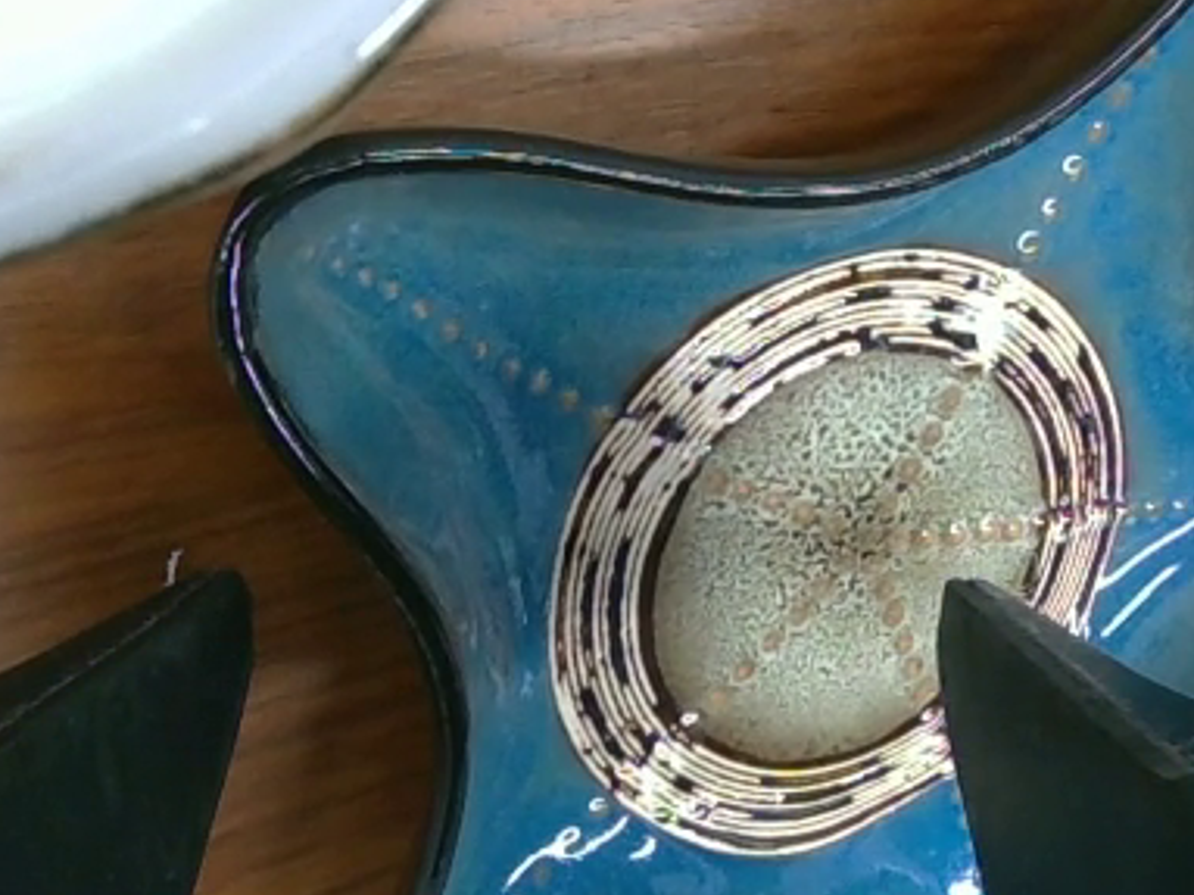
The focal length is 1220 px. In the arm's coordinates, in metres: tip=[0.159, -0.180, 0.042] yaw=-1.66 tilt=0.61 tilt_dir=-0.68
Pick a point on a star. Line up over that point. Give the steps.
Star: at (671, 438)
Going straight down, the gripper lands at: (541, 532)
Offset right in the picture ≈ 0.020 m
Offset up in the picture ≈ 0.011 m
Picture right, in the arm's axes = (cos(yaw), sin(yaw)) = (cos(-1.66), sin(-1.66)) = (-0.089, -0.996)
Picture up, in the arm's axes = (-sin(yaw), cos(yaw)) = (0.996, -0.089)
Move = offset right · picture right + offset up · picture up = 0.020 · (-0.089, -0.996) + 0.011 · (0.996, -0.089) = (0.009, -0.021) m
New position = tip + move = (0.159, -0.180) + (0.009, -0.021) = (0.168, -0.201) m
Length of the move = √(0.009² + (-0.021)²) = 0.023 m
Lined up already (within 0.02 m)? 0.023 ≥ 0.02, so no
